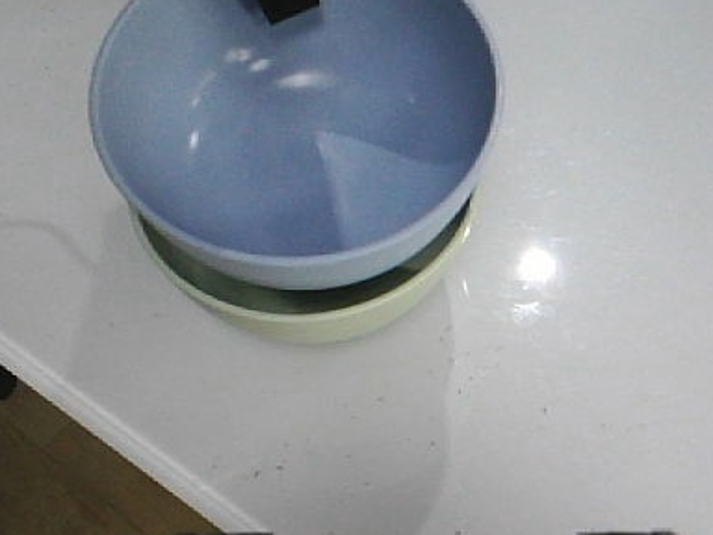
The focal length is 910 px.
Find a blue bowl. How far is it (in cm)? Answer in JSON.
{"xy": [301, 151], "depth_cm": 38.1}
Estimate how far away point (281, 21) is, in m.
0.346
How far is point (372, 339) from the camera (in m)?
0.384
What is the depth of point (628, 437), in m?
0.364
